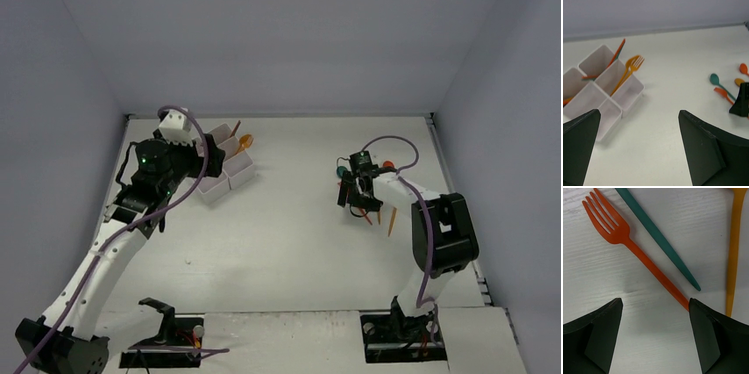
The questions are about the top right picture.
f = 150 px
Input: Measure how far the compartment tray at <630, 93> and the spot at <715, 48> are from each other. Roughly is fine. Reply in plain English.
Output: roughly 422 millimeters
Input: Camera-to-compartment tray at <630, 93> range? Roughly is fine. Reply in plain English.
Output: Around 474 millimeters.
Input: Guess how far the spot at <715, 48> is from the lens. Roughly is fine. Reply in plain English.
Output: Approximately 659 millimeters.
Input: How far back from the spot at <569, 71> is the spot at <658, 36> along the optical axis? Roughly is fine. Reply in plain English.
Output: The gap is 290 millimeters.
Input: How far are the spot at <569, 71> and the spot at <658, 36> from each other? Roughly is fine. Reply in plain English.
Output: It's about 397 millimeters.
Input: Find the distance between the spot at <740, 71> and the camera. Roughly is fine. Reply in plain English.
Output: Roughly 633 millimeters.
